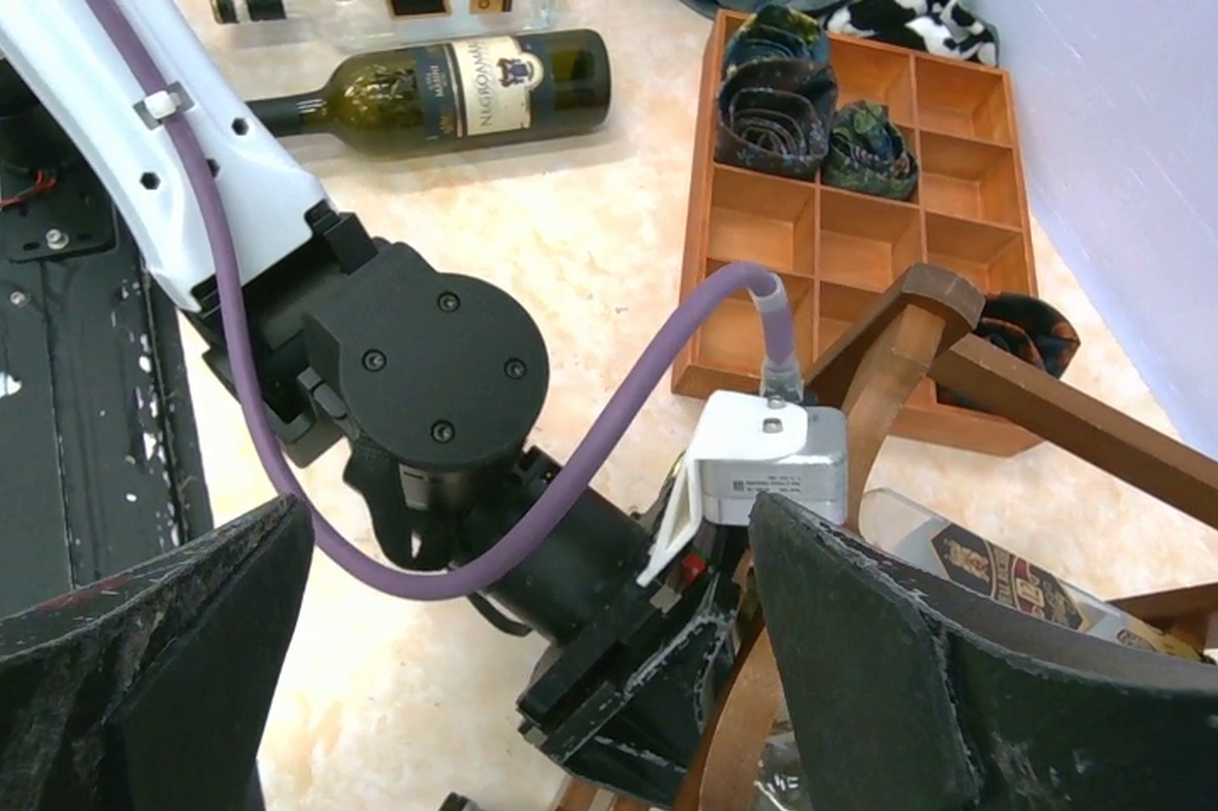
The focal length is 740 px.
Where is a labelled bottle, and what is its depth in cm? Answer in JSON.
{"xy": [414, 100], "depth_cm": 53.7}
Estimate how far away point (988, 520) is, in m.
0.52
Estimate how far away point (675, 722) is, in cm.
25.6
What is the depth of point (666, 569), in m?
0.23
